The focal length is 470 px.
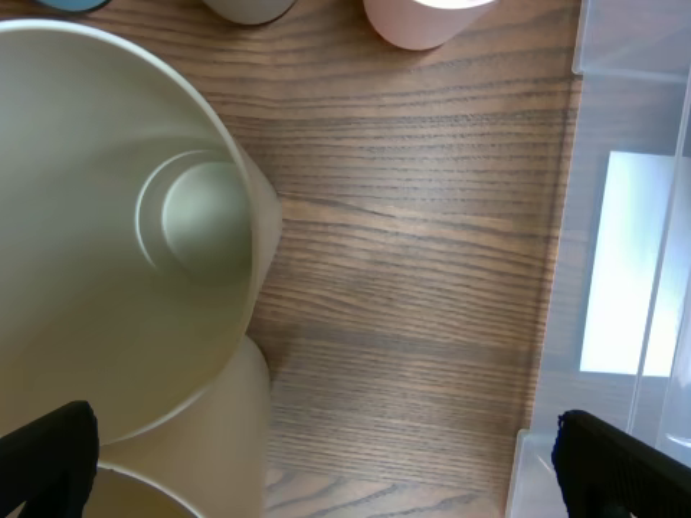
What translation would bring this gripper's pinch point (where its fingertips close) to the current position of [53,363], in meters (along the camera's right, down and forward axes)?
(-0.080, -0.004, 0.037)

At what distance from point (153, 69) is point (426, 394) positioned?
0.758 feet

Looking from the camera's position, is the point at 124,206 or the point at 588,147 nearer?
the point at 124,206

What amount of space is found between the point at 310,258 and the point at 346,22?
0.13 meters

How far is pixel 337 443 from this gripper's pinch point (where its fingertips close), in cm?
19.8

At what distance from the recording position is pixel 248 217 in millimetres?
261

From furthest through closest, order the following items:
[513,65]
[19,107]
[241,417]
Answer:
[513,65]
[241,417]
[19,107]

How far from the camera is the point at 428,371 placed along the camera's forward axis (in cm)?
27.4

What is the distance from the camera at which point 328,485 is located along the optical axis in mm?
281

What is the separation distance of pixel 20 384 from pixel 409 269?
7.63 inches

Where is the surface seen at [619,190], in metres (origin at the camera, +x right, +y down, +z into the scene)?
(0.151, -0.038, 0.261)

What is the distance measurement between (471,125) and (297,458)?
0.22 metres

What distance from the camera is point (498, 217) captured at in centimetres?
26.4

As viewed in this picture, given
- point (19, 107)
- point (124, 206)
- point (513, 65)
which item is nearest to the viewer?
point (19, 107)

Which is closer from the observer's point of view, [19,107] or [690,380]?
[19,107]

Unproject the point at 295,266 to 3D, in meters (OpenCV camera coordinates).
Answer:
(-0.028, 0.005, 0.265)

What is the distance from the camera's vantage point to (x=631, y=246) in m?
0.27

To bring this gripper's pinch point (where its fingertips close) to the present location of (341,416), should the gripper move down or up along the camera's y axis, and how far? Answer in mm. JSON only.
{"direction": "down", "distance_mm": 59}

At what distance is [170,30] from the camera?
25.0 centimetres

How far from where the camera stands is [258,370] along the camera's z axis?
0.25 meters

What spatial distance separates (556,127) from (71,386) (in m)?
0.26

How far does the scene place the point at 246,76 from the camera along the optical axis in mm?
253

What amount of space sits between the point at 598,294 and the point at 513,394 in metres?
0.07

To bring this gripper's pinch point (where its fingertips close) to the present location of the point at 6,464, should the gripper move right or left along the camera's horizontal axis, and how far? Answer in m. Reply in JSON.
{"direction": "left", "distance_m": 0.046}

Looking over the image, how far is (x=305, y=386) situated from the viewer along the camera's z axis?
27.3 cm

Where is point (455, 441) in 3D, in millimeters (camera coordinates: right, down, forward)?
(65, 108, 279)

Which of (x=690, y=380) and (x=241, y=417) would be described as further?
(x=690, y=380)
